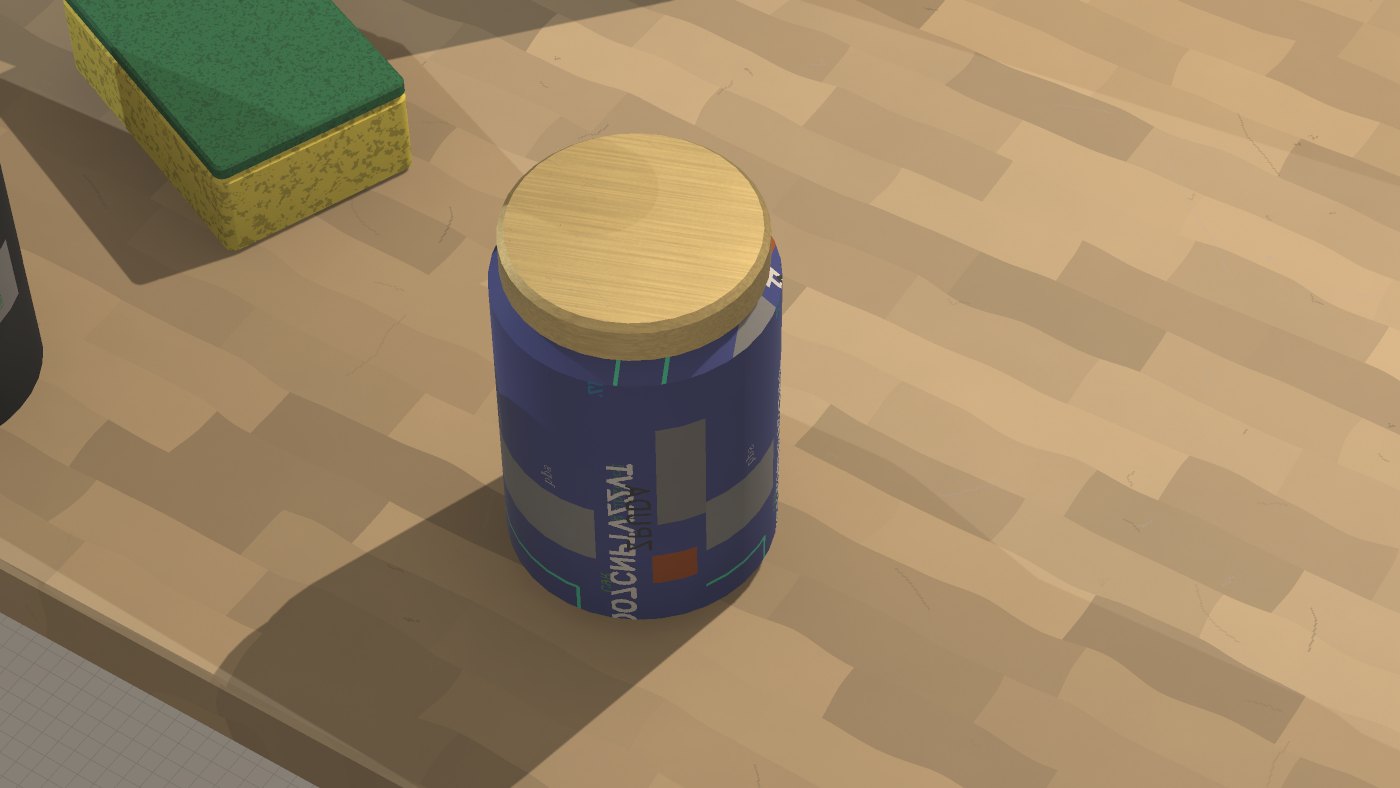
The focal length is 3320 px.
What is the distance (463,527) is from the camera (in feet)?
3.325

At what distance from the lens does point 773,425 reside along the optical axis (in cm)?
95.9

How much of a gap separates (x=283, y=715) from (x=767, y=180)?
0.853 ft

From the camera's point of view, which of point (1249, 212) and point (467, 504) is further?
point (1249, 212)

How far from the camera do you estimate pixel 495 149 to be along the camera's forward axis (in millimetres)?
1119

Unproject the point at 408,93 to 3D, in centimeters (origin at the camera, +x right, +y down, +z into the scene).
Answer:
(-10.0, -10.3, 113.7)

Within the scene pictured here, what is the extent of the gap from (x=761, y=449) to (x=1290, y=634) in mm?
170

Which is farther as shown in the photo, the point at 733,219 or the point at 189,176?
the point at 189,176

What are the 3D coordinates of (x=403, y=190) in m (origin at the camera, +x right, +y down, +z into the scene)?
(-0.099, -0.068, 1.107)

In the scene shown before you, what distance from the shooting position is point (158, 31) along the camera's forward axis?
1.099 m

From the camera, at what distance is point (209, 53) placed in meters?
1.092

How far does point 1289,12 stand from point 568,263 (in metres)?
0.365

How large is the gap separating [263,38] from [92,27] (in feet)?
0.191

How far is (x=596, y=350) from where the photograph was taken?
89.8cm

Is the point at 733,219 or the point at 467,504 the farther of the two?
the point at 467,504

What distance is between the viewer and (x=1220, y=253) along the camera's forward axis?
108.6cm

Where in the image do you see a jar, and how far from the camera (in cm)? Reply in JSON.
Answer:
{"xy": [638, 374], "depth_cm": 90.2}

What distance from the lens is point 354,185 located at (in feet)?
3.609
